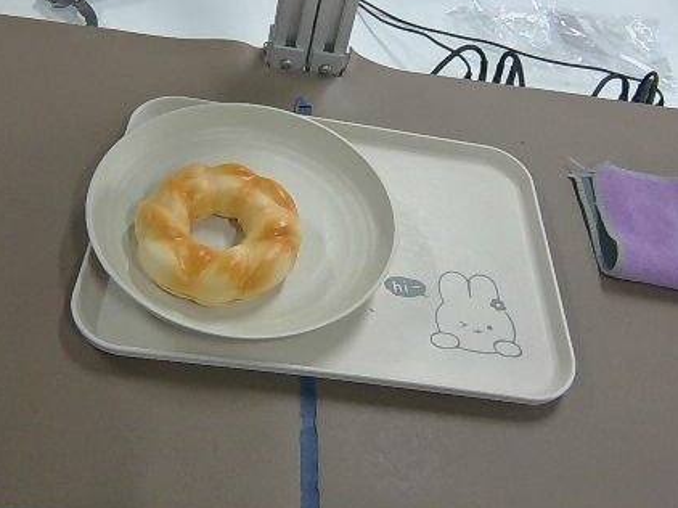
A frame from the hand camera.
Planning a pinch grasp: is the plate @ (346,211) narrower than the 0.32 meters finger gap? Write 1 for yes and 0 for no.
1

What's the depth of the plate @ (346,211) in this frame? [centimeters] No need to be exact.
about 52 centimeters

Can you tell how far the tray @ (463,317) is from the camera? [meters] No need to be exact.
about 0.49 meters

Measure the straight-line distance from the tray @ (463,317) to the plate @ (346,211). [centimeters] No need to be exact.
about 11 centimeters

